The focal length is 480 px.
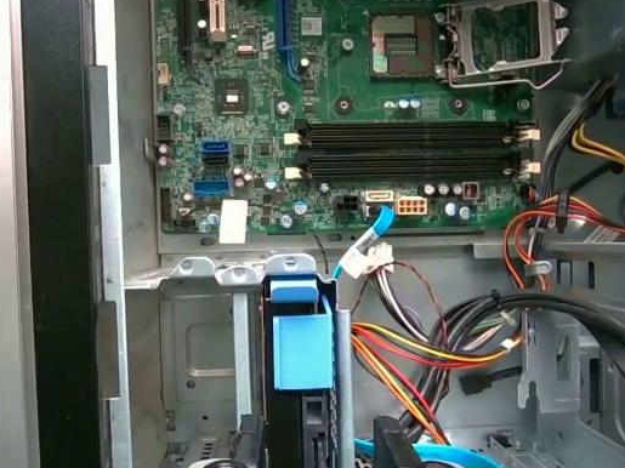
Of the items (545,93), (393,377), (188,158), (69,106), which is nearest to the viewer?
(69,106)

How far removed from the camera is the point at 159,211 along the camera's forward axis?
0.998 ft

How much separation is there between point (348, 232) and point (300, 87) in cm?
9.8

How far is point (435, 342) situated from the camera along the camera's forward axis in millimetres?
280

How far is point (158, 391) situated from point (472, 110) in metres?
0.271

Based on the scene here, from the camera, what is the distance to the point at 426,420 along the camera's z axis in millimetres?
262

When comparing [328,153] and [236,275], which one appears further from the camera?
[328,153]

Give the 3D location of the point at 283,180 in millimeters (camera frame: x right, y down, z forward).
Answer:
(-19, -34, 306)

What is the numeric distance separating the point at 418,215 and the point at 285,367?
0.574ft

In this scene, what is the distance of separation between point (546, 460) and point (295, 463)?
212 millimetres

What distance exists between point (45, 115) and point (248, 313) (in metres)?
0.092

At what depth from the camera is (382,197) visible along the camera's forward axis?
0.306m

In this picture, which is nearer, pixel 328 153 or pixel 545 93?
pixel 328 153

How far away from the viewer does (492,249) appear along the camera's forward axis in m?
0.323

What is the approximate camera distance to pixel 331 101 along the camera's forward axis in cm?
31.1

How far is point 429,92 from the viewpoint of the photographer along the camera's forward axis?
316 millimetres

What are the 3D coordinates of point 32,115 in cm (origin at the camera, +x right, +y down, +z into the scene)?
(-8.6, -3.6, 14.4)

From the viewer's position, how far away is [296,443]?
0.561 ft

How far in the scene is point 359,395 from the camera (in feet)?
1.068

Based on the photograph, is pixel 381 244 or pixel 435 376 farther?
pixel 381 244

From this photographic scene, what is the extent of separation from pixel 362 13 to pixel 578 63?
133 mm

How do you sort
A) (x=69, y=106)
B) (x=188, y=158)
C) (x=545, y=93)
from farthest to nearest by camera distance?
1. (x=545, y=93)
2. (x=188, y=158)
3. (x=69, y=106)

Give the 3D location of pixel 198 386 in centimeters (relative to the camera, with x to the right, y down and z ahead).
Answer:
(-7.7, 10.2, 31.5)
